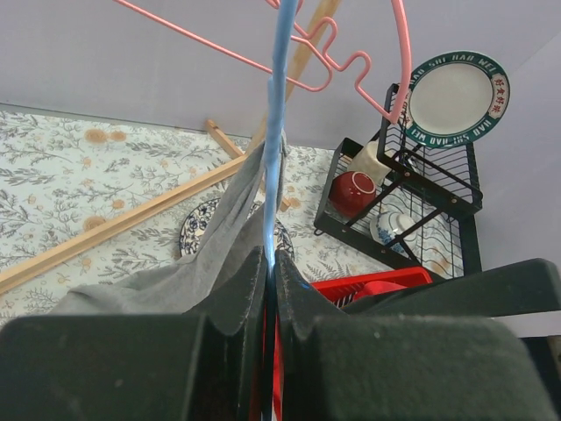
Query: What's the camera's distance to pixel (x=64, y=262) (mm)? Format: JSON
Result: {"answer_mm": 519}
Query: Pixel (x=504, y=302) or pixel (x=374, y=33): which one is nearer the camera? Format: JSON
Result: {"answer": "pixel (x=504, y=302)"}
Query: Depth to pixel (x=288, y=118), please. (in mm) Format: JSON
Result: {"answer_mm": 825}
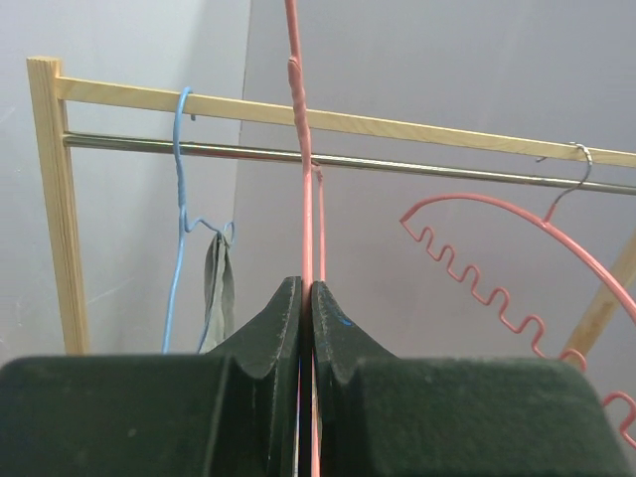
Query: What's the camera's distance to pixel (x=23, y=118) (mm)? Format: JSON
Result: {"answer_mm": 329}
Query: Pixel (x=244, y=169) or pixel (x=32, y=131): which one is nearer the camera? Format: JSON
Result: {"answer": "pixel (x=32, y=131)"}
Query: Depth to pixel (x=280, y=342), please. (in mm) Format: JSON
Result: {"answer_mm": 86}
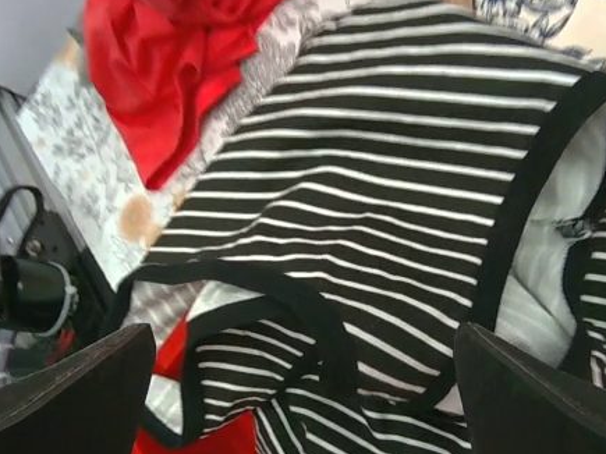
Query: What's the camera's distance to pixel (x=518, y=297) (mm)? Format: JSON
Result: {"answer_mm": 207}
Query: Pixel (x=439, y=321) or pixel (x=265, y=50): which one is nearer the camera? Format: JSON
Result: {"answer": "pixel (x=439, y=321)"}
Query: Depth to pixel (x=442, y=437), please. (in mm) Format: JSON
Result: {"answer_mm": 240}
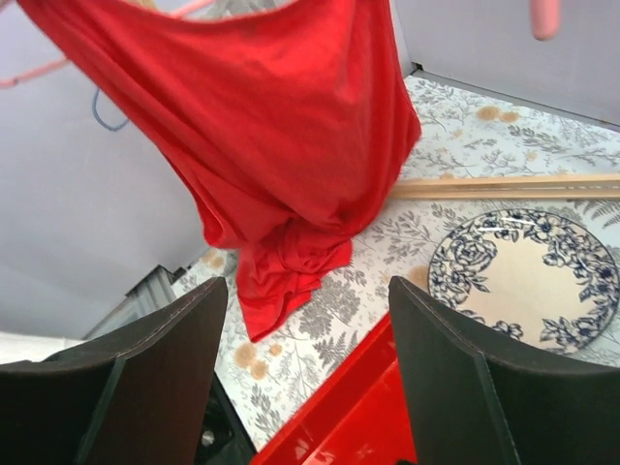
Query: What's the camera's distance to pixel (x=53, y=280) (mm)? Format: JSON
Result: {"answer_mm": 713}
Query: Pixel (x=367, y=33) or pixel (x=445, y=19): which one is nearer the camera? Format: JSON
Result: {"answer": "pixel (x=367, y=33)"}
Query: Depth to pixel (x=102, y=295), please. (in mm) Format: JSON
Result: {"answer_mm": 786}
